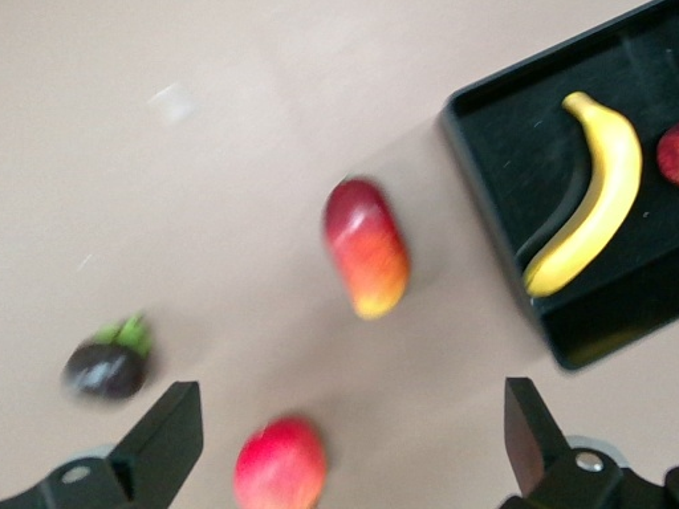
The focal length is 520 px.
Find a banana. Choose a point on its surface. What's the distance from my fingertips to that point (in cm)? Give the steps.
Where the fingertips would meet: at (356, 390), depth ~ 16.4 cm
Banana: at (601, 214), depth ~ 45.6 cm
Ahead = object depth - fingertip depth = 45.6 - 16.4 = 29.2 cm
Right of the fingertips ~ 20.0 cm
Down from the fingertips ~ -4.7 cm
Distance = sqrt(ahead**2 + right**2 + down**2) = sqrt(29.2**2 + 20.0**2 + (-4.7)**2) = 35.7 cm
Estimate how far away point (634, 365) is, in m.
0.521
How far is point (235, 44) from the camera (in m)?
0.450
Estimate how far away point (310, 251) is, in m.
0.473
